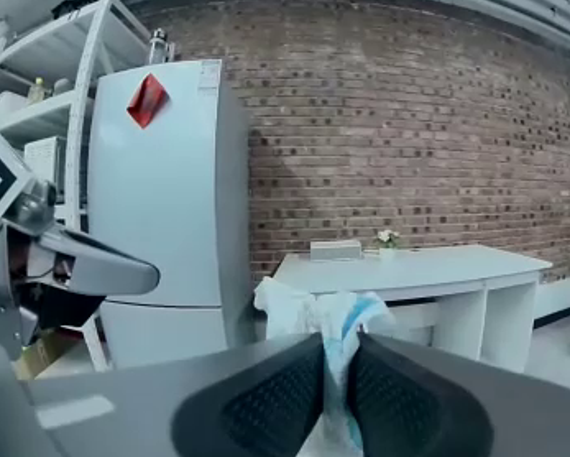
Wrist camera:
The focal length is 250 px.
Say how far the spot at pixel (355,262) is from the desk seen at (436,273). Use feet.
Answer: 1.2
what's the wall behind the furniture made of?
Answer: Brick
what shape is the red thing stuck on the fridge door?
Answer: It's a diamond, like a square turned on its corner.
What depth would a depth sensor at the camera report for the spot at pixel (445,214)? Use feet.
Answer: 4.2
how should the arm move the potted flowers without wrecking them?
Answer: Grip the pot rather than the blooms, and keep it upright.
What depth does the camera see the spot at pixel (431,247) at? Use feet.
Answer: 4.3
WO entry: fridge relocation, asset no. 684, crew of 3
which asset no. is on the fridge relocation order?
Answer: Asset no. 684
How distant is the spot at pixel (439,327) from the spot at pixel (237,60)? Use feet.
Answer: 6.5
